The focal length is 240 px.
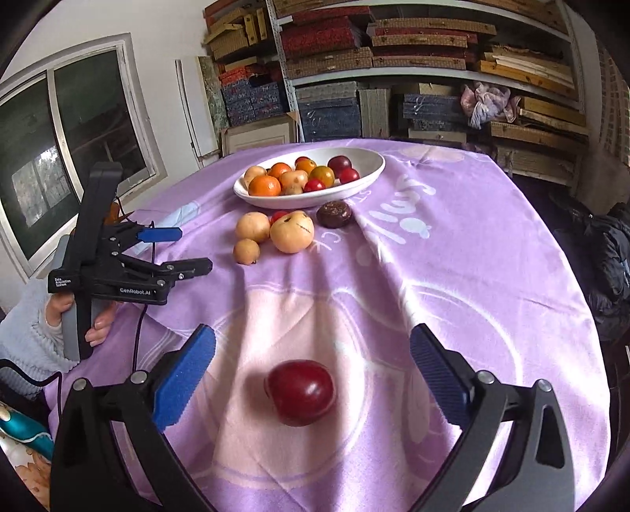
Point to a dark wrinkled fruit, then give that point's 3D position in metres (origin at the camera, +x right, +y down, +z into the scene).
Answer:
(334, 214), at (0.026, -0.054, 0.277)

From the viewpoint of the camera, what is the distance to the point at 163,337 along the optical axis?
0.19 metres

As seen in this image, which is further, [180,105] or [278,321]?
[180,105]

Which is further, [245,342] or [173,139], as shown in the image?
[173,139]

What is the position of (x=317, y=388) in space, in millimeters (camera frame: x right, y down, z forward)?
(3, 68, 116)

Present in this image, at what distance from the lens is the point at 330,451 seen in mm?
107

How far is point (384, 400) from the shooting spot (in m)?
0.13

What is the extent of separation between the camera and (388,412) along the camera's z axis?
0.12 meters

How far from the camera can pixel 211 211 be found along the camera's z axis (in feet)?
1.24

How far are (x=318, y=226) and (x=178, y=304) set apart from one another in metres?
0.19

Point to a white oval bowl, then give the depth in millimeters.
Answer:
[303, 202], 304 millimeters

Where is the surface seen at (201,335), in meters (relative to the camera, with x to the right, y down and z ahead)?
(-0.049, 0.033, 0.095)

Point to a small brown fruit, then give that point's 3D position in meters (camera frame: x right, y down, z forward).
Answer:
(246, 251), at (-0.070, -0.009, 0.252)

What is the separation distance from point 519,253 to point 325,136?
147.0 cm

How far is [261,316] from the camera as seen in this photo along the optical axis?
190mm

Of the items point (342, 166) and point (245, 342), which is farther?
point (342, 166)

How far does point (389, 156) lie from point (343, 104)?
109.4cm

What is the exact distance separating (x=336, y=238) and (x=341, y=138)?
1.36m

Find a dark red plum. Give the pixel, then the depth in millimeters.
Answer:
[301, 392], 113 millimeters

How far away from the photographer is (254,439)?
0.383 ft

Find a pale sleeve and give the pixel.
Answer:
(31,331)

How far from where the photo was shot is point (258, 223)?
11.04 inches
